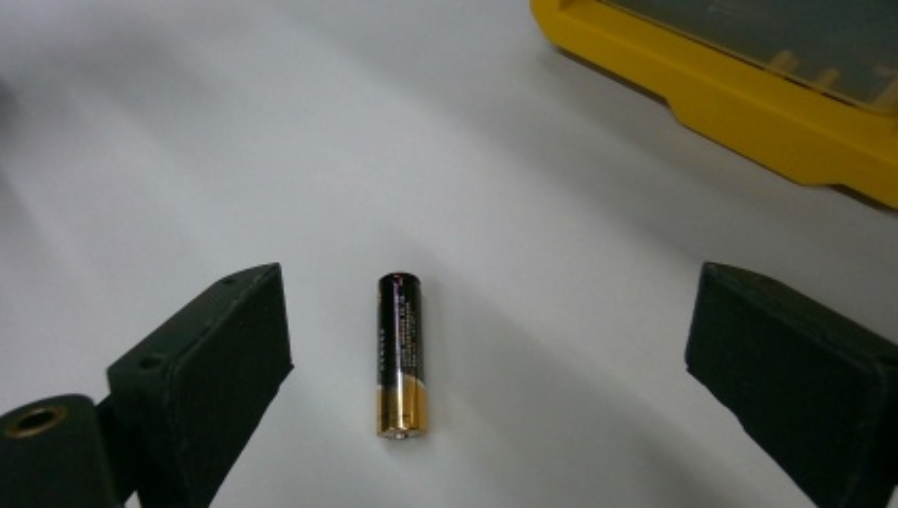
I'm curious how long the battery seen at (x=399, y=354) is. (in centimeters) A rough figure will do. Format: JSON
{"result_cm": 5}
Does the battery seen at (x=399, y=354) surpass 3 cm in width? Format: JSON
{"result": false}
